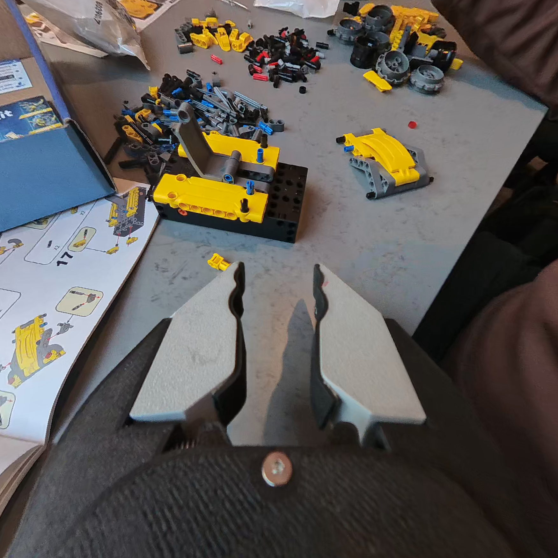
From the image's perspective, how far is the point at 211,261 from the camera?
0.180 metres

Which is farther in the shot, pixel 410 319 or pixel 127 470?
pixel 410 319

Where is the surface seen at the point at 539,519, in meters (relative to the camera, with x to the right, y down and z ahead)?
(0.156, 0.145, 0.147)

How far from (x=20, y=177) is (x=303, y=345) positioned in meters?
0.205

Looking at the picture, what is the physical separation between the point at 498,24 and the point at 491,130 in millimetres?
126

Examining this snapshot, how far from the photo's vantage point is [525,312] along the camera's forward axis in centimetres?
20.2

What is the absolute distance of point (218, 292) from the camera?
0.347 ft

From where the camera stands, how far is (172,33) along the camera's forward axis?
333mm

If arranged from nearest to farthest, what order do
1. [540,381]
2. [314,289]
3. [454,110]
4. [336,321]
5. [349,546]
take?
[349,546] < [336,321] < [314,289] < [540,381] < [454,110]

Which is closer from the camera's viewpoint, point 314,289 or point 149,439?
point 149,439

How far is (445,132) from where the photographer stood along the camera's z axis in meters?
0.280

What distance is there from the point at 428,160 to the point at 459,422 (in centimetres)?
26.9

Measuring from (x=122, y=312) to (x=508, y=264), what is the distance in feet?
1.324

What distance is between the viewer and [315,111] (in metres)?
0.280

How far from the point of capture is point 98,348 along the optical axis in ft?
0.504

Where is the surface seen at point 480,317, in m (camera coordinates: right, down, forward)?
(0.207, 0.041, 0.262)

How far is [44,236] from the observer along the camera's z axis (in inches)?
7.24

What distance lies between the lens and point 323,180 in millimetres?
234

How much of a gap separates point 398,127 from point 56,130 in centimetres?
29.4

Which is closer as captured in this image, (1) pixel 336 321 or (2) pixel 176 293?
(1) pixel 336 321

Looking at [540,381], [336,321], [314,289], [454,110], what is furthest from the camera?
[454,110]

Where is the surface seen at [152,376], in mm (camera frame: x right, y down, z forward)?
(-36, 28, 71)
